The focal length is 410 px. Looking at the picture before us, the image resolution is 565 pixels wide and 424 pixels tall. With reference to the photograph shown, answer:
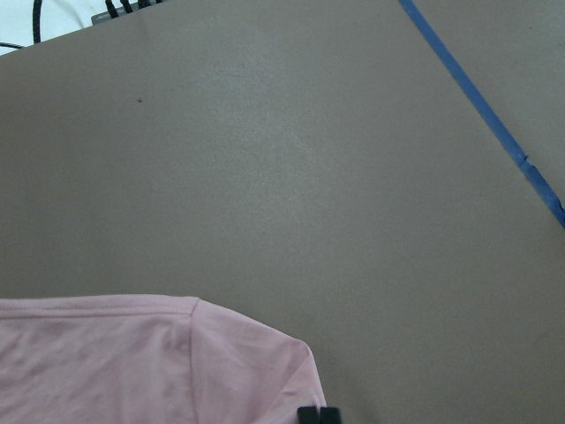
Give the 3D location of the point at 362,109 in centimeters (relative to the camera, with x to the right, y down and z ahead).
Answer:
(5.4, -7.0, 28.1)

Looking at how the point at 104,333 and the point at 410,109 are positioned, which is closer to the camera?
the point at 104,333

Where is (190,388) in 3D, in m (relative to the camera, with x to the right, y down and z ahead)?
(-0.048, 0.091, 0.210)

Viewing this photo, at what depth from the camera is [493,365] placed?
22.2 centimetres

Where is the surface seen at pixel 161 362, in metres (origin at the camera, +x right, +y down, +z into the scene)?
(-0.064, 0.080, 0.215)

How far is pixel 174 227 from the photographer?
0.246 meters

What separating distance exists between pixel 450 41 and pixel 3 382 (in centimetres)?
36.0

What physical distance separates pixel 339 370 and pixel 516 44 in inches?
10.63

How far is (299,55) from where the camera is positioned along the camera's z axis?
29.7 cm

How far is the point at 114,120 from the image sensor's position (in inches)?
10.76

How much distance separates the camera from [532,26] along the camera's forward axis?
0.313 metres

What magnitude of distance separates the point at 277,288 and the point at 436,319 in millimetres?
91

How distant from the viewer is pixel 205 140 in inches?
10.61

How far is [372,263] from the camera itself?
24.1cm

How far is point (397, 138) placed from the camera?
0.273 m

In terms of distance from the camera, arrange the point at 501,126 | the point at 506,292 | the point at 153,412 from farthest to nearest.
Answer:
the point at 501,126
the point at 506,292
the point at 153,412

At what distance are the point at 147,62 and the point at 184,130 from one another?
6.4 cm

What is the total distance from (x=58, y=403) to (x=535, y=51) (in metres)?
0.386

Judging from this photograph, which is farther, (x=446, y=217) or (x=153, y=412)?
(x=446, y=217)

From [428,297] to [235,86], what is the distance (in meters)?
0.187

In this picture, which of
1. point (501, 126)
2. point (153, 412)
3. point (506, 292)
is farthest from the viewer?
point (501, 126)

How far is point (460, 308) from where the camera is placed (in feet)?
0.764
